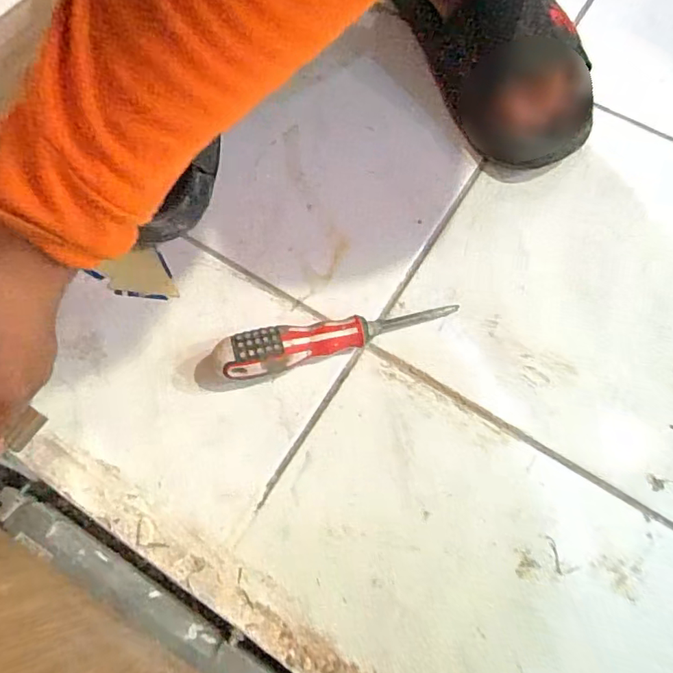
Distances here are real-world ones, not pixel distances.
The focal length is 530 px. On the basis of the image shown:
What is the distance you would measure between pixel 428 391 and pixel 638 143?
0.603m

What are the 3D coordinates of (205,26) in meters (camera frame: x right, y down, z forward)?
(-0.053, -0.126, 0.216)

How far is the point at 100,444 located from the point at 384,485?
0.189m

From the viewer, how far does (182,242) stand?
0.403 m

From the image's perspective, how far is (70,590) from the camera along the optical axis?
323 millimetres

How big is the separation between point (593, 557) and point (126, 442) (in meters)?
0.307

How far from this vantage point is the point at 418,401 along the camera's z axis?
367mm

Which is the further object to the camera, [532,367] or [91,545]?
[532,367]

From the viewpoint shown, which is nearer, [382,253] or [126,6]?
[126,6]

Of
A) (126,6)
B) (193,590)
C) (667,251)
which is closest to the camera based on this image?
(126,6)

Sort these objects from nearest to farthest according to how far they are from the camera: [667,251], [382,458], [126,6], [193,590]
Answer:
[126,6] < [193,590] < [382,458] < [667,251]

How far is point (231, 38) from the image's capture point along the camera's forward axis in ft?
0.720

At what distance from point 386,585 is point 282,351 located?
0.159 meters

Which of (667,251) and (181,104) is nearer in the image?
(181,104)

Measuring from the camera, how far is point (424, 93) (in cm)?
48.0

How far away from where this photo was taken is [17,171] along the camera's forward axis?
0.239m

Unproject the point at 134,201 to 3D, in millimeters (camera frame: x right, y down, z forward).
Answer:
(-97, -65, 257)

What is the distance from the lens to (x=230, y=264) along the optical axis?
405 millimetres

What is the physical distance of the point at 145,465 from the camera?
1.143 ft

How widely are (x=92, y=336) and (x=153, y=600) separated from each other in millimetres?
181

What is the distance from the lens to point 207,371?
0.372m

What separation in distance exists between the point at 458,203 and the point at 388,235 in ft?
0.217

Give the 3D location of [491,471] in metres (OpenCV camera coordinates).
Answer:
(0.102, 0.089, 0.350)
